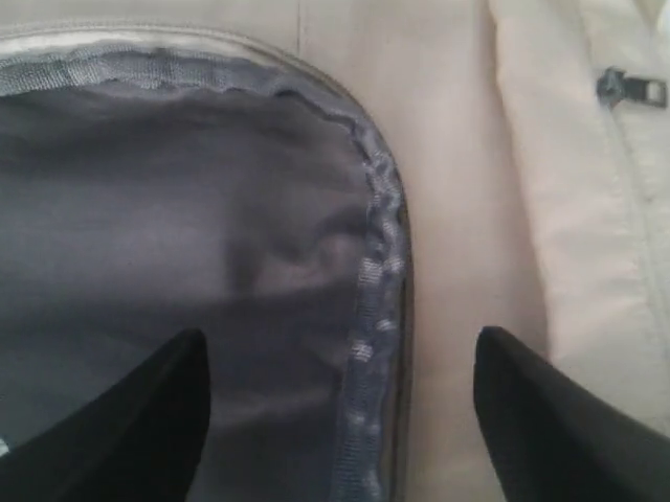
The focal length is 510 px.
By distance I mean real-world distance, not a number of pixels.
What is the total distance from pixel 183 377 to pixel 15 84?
11.5 cm

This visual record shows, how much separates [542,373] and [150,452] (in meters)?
0.069

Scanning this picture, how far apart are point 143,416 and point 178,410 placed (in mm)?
16

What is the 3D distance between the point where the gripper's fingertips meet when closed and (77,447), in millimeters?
60

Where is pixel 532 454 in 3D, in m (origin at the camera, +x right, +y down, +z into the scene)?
(0.034, 0.039, 0.089)

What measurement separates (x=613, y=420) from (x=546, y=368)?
17 millimetres

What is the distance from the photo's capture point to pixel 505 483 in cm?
10.3

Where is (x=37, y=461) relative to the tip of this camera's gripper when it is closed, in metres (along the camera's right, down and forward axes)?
(-0.041, -0.001, -0.051)

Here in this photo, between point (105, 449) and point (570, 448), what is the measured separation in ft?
0.216

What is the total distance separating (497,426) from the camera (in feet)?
0.345

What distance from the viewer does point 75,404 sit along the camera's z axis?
0.472 feet

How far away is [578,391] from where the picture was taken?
8.8cm

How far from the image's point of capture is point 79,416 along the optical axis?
0.267 ft

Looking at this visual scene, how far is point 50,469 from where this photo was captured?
66mm

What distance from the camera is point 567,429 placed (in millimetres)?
77

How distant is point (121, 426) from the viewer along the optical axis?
0.256 feet

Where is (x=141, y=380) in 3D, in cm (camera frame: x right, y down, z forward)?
(-3.4, 2.7, 9.2)

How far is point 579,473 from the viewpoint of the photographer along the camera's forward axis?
0.073 meters

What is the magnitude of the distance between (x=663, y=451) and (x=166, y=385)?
0.078 meters

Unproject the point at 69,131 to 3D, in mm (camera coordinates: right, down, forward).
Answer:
(-83, -30, 163)
